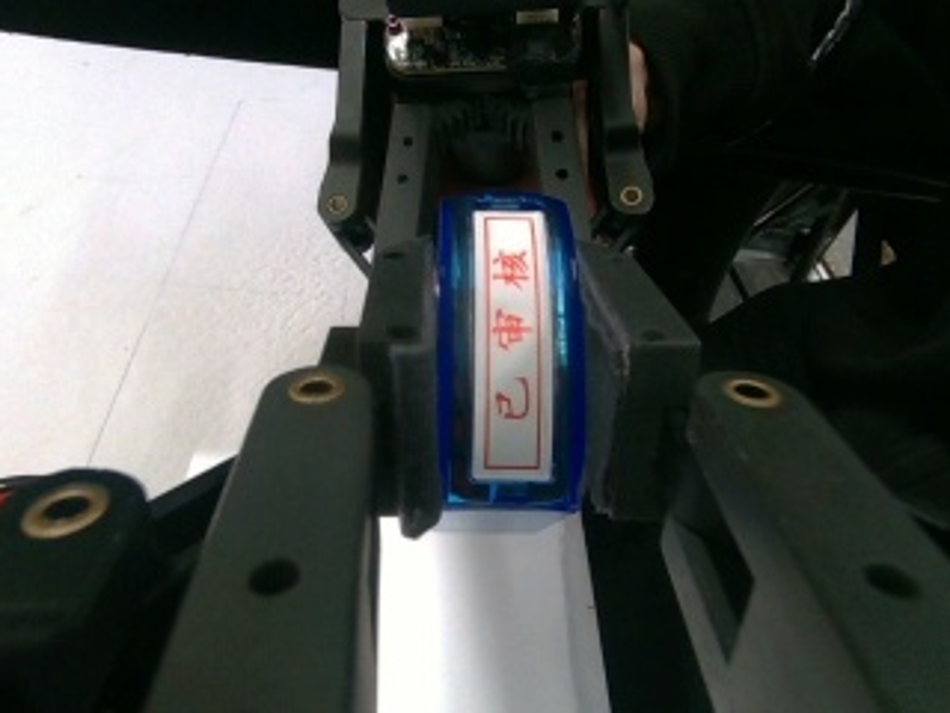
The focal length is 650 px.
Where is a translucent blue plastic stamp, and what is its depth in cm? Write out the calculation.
Pixel: (509, 304)
Edge pixels: (512, 194), (512, 509)
Apparent size = 509 - 194 = 315 px
Physical size ~ 5.4 cm
Distance = focal length * physical size / apparent size = 650 * 5.4 / 315 = 11.1 cm
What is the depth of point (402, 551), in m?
0.245
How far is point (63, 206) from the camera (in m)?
0.350
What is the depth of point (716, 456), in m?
0.073
